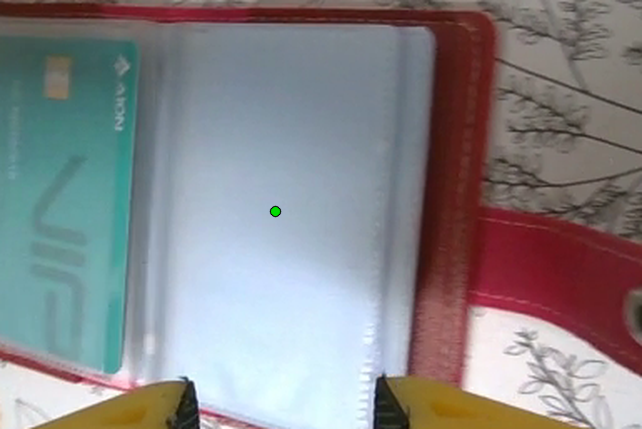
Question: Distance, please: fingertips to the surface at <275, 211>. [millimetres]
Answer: Approximately 62 mm.

